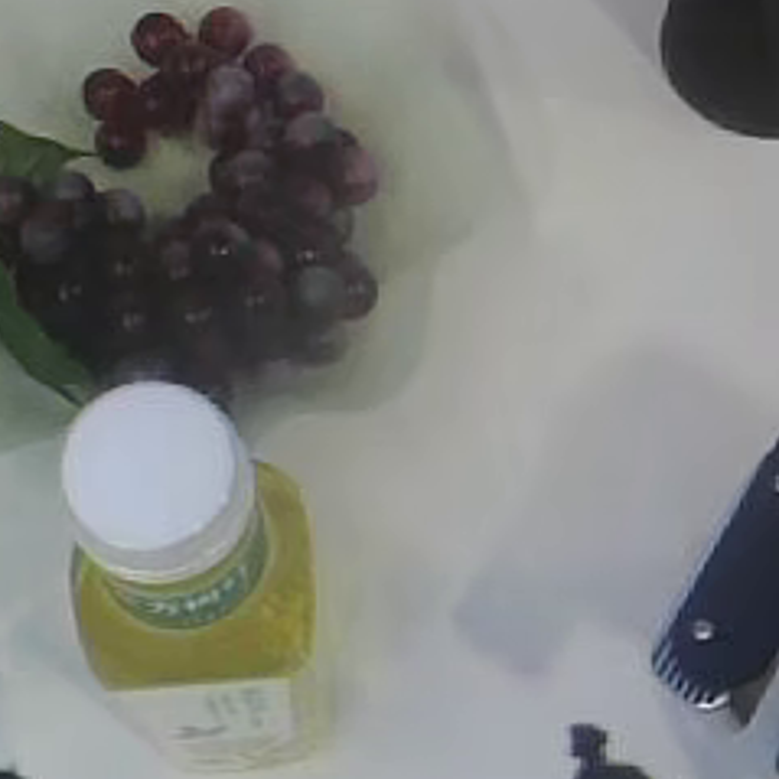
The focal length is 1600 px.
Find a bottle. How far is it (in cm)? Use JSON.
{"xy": [193, 549], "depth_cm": 33.2}
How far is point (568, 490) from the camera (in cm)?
53.7
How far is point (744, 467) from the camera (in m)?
0.53
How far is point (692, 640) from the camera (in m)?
0.39
